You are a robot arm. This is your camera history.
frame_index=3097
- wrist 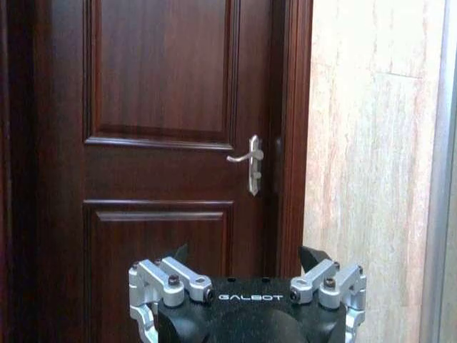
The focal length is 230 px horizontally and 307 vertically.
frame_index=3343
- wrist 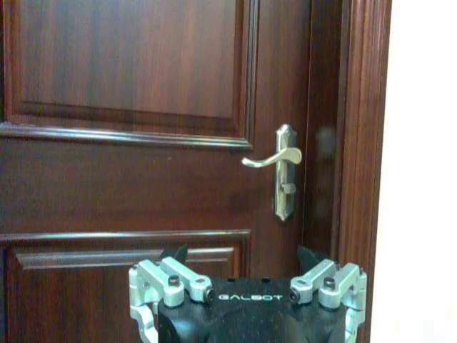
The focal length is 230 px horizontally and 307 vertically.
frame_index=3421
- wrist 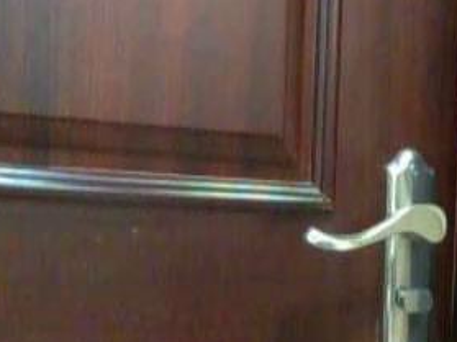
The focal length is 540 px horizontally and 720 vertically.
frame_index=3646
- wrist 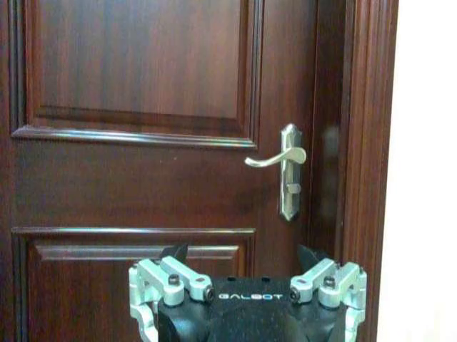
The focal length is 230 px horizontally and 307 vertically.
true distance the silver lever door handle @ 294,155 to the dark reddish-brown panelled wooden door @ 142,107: 29.6 cm
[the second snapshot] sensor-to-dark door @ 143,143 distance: 42.8 cm
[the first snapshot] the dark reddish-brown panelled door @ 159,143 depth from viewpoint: 71.2 cm
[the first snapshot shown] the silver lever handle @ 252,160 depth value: 75.8 cm
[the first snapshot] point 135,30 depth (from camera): 68.4 cm
